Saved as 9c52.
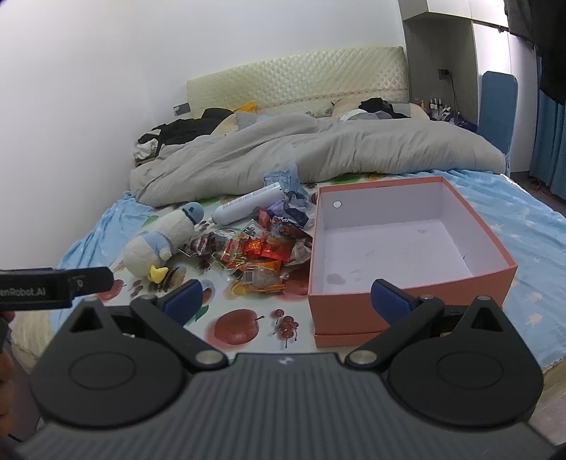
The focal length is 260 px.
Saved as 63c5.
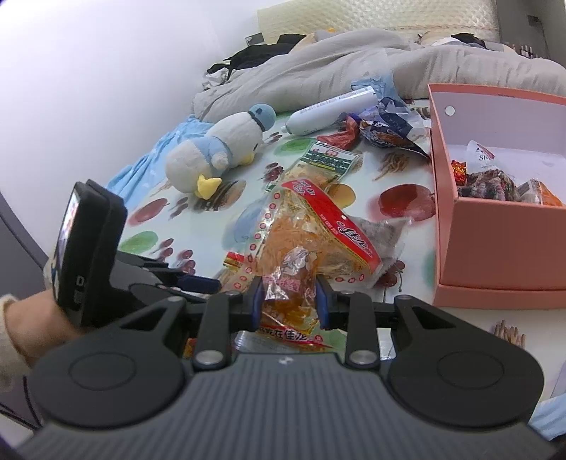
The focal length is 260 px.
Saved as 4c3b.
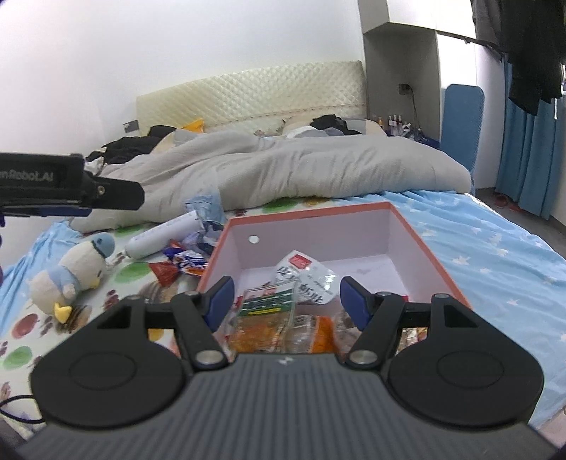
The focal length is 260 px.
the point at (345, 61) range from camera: 173 cm
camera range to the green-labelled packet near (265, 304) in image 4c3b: 36 cm
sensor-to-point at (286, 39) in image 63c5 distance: 141 cm
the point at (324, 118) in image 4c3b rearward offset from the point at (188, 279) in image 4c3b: 105 cm
